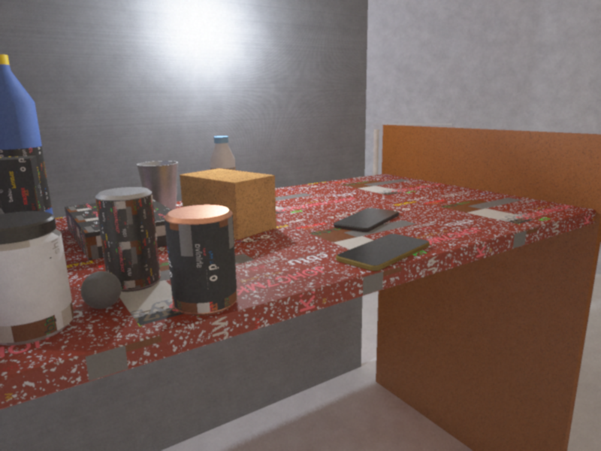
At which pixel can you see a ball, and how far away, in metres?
(101,289), 0.506 metres

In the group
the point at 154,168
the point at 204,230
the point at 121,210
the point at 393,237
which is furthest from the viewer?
the point at 154,168

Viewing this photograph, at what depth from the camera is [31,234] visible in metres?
0.434

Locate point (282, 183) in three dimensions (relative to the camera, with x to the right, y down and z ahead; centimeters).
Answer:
(-5.5, -12.5, 137.8)

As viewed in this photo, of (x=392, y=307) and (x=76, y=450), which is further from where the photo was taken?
(x=392, y=307)

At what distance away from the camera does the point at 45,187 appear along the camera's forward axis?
0.845 meters

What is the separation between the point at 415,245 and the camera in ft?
2.319

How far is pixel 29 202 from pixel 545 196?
1.000m

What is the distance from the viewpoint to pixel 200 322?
492 millimetres

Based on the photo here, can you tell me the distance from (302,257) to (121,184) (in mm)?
638

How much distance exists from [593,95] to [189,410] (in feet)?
8.101

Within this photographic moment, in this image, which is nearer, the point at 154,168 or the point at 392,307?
the point at 154,168

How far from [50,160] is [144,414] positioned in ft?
2.408

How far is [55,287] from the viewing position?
0.459 m

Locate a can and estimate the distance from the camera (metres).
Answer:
(129,237), 0.552 metres

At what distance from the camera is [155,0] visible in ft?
3.538

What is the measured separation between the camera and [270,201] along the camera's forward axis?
82.6cm

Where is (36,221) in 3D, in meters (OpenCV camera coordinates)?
(-0.256, -0.004, 0.445)

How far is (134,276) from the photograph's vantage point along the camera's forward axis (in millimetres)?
566
